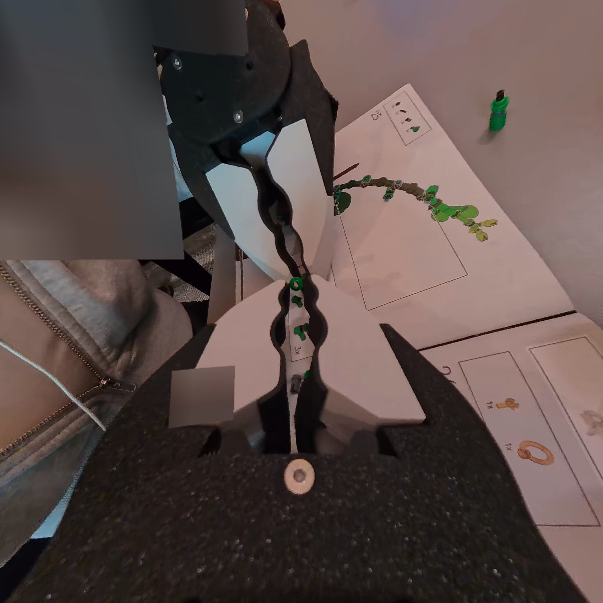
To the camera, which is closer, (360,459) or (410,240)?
(360,459)

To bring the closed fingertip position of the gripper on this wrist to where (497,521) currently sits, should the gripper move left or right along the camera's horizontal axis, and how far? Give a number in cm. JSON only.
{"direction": "right", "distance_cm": 3.7}

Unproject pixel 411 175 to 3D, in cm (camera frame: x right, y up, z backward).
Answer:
(7.0, 8.1, -16.2)

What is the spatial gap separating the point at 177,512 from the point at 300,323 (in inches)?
4.80

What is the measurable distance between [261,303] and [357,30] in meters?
0.336

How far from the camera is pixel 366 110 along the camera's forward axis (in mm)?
209

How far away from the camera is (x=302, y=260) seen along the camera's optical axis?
148mm

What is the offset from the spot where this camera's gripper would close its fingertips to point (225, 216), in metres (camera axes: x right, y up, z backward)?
(-0.044, 0.040, -0.008)

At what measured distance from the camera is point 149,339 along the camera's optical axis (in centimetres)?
27.8

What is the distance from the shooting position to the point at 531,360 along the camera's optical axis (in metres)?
0.098

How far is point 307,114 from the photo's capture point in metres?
0.129

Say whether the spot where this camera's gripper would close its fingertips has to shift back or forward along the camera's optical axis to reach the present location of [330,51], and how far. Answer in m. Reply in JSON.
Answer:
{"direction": "forward", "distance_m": 0.138}

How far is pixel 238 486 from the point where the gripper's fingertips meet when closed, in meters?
0.106

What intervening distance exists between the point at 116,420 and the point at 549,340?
0.147m

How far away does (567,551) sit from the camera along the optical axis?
77mm

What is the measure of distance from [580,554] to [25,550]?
0.518m

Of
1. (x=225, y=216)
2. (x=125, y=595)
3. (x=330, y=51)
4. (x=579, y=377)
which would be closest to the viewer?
(x=125, y=595)

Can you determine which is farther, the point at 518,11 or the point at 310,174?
the point at 518,11

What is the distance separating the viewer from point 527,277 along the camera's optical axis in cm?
11.0

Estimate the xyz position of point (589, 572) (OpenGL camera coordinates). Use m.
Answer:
(0.084, -0.079, -0.074)

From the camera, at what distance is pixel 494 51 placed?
164 mm

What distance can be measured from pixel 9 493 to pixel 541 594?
0.274 meters

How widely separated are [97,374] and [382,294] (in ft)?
0.767

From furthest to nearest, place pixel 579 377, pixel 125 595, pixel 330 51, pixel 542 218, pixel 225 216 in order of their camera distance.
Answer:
pixel 330 51, pixel 225 216, pixel 542 218, pixel 579 377, pixel 125 595

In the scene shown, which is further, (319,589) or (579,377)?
(579,377)

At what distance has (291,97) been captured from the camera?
128mm

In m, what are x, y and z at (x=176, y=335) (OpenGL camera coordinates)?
(-0.156, -0.043, -0.317)
